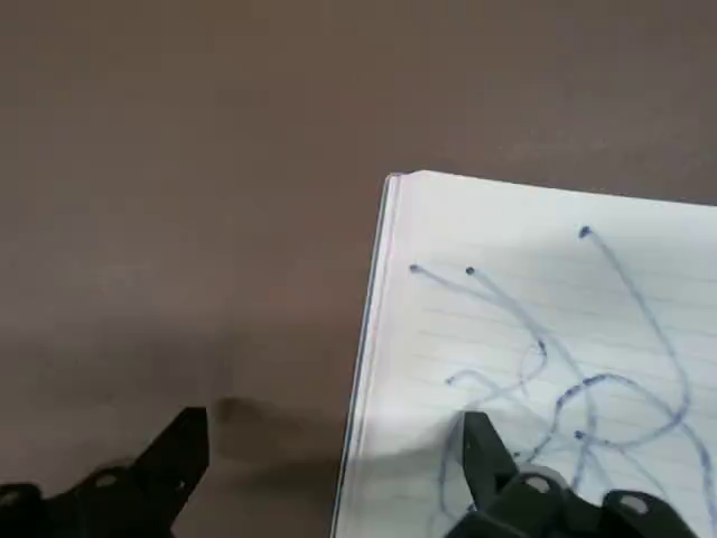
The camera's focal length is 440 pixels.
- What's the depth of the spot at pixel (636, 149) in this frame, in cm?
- Approximately 14.5 cm.
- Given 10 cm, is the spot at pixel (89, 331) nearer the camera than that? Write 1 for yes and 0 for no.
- 0
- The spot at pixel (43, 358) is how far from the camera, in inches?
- 6.3 in or so.
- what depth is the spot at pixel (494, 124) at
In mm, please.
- About 149 mm from the camera.
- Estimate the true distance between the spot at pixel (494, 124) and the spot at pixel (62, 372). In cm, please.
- ~18.0 cm
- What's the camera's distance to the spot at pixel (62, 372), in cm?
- About 16.0 cm from the camera.
